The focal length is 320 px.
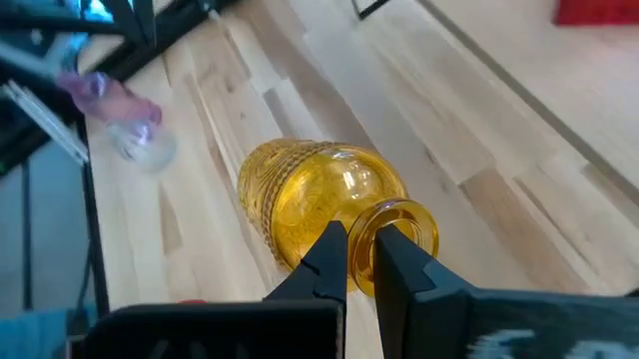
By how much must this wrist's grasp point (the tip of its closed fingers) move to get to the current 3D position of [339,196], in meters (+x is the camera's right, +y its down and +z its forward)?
(-0.005, -0.012, 0.013)

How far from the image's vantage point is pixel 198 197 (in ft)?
1.410

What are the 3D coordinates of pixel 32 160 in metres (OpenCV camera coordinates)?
(-0.556, -0.039, 0.606)

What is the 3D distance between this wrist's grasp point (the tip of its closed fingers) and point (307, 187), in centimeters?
2.9

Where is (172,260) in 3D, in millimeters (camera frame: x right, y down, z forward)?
(-197, 103, 412)

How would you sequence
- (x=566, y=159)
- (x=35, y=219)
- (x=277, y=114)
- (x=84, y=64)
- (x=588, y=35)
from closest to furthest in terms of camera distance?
(x=588, y=35)
(x=566, y=159)
(x=277, y=114)
(x=35, y=219)
(x=84, y=64)

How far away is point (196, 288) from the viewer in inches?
15.19

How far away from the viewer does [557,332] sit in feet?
0.118

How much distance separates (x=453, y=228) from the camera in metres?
0.305

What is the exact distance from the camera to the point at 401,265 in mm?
74

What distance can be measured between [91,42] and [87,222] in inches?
15.38

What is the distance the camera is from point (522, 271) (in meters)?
0.274

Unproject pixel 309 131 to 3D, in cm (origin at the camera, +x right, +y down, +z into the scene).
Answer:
(-2.1, -6.1, 39.9)

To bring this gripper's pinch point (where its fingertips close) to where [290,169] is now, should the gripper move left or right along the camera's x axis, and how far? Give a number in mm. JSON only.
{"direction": "left", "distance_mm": 25}

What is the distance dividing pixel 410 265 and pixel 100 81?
0.508 meters

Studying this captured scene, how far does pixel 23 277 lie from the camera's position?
0.507 meters

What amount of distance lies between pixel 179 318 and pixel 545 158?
34.1 centimetres

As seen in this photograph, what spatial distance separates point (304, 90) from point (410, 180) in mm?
189

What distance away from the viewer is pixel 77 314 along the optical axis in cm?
39.9

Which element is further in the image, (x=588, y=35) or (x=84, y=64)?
(x=84, y=64)

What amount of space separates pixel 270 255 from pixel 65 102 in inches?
19.50

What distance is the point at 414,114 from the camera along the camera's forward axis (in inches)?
14.03

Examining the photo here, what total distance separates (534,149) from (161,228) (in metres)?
0.449

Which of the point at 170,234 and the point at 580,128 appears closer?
the point at 580,128

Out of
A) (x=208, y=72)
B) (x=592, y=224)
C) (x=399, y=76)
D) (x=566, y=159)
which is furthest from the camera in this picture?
(x=208, y=72)

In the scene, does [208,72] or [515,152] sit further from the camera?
[208,72]

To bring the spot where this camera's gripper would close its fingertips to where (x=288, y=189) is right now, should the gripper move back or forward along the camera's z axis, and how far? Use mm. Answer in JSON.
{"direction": "forward", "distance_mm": 18}
